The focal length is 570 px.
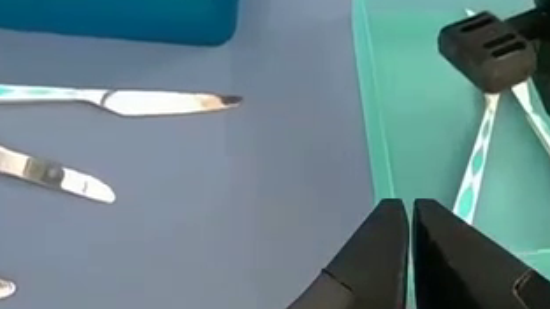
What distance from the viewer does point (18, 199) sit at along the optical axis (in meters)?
0.38

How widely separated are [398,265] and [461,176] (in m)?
0.33

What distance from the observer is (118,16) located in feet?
1.38

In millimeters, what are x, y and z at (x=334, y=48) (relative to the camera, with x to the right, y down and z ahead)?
(48, -84, 449)

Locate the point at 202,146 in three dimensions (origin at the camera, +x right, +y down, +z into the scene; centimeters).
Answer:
(-4.6, -0.6, 39.7)

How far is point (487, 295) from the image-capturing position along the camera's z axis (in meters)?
0.07

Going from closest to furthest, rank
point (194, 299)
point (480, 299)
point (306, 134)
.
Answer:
1. point (480, 299)
2. point (194, 299)
3. point (306, 134)

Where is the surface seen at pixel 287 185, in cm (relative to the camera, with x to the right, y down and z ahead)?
(1.0, 2.0, 38.2)

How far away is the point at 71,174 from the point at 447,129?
25.4 cm

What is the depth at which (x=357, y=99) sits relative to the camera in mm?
422

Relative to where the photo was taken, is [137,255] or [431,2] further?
[431,2]

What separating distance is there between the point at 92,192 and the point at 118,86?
8.4 cm

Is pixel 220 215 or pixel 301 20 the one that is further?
pixel 301 20

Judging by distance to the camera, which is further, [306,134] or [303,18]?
[303,18]

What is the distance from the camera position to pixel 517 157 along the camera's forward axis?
0.39m

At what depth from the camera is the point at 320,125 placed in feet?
1.34

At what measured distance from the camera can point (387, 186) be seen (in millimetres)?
360

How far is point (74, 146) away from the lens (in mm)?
395

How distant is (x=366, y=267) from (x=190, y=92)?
0.36 meters

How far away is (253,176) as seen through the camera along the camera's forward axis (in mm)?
385

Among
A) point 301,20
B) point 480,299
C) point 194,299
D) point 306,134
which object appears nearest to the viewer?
point 480,299
